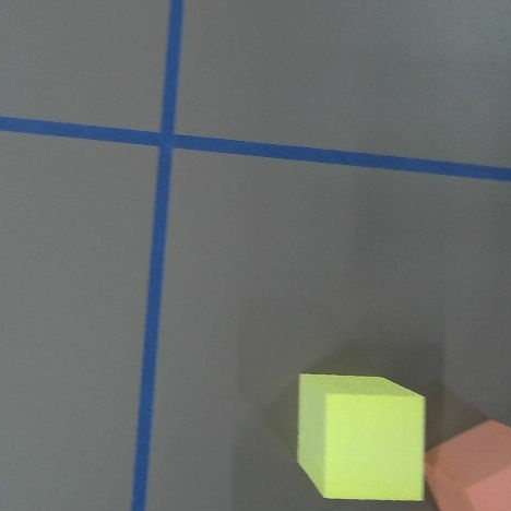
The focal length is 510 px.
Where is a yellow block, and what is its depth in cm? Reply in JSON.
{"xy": [360, 437], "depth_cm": 29.5}
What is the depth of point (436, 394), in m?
0.359
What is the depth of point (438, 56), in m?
0.366
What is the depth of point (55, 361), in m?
0.360
